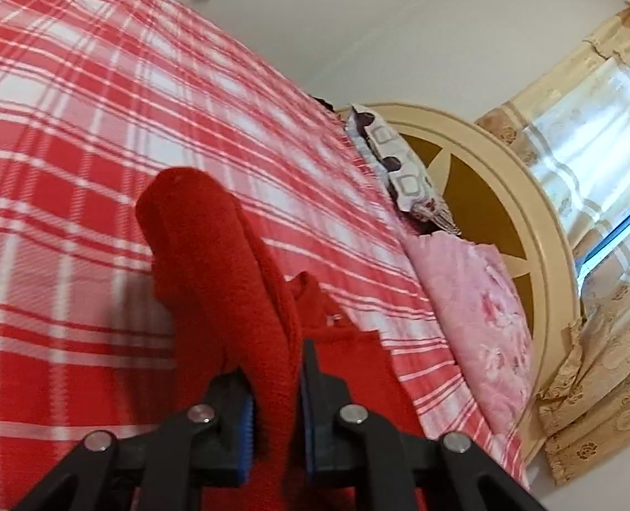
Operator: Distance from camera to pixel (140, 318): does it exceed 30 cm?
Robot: no
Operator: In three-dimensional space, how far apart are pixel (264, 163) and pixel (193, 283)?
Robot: 39.0 cm
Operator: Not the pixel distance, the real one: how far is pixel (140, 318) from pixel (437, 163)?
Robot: 145.3 cm
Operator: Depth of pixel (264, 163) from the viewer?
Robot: 46.2 cm
